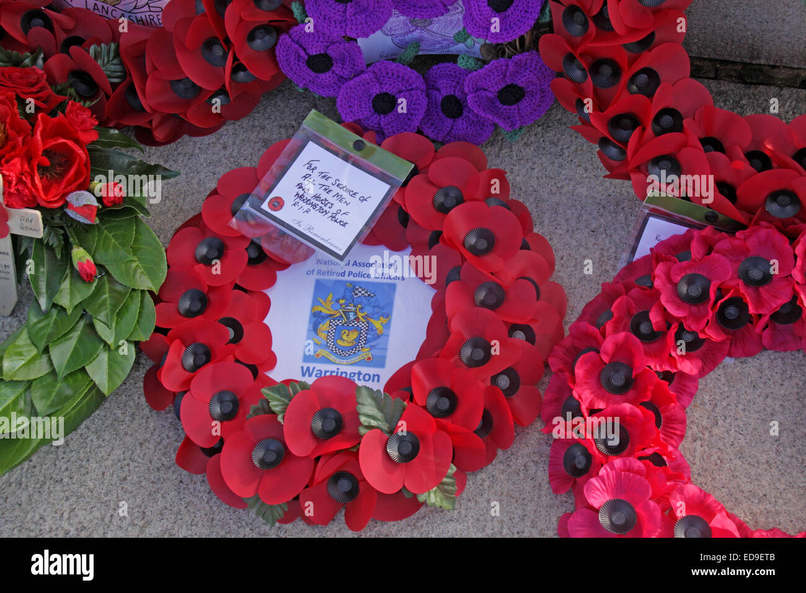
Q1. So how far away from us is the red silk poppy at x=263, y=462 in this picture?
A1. 102.8 centimetres.

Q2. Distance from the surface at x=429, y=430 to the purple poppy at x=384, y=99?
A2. 36.6 centimetres.

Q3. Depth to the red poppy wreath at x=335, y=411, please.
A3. 103.6 centimetres.

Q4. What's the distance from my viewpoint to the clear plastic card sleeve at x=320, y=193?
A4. 114.9 centimetres.

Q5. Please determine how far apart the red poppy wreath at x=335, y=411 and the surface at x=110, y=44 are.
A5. 47.4 centimetres.

